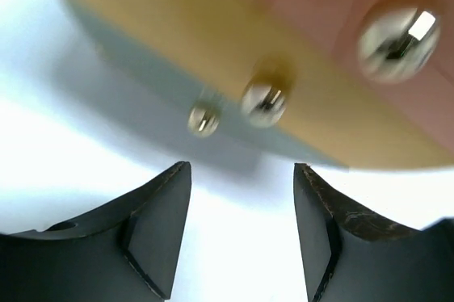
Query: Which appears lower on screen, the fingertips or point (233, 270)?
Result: Point (233, 270).
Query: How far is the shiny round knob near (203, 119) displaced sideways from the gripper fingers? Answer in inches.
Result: 1.1 in left.
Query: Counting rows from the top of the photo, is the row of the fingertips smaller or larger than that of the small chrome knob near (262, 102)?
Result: Larger.
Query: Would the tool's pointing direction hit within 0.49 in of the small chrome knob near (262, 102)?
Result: No.
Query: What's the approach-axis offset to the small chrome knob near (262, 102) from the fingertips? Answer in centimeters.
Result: About 2.0 cm.
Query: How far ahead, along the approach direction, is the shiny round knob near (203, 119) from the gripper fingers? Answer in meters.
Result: About 0.061 m.
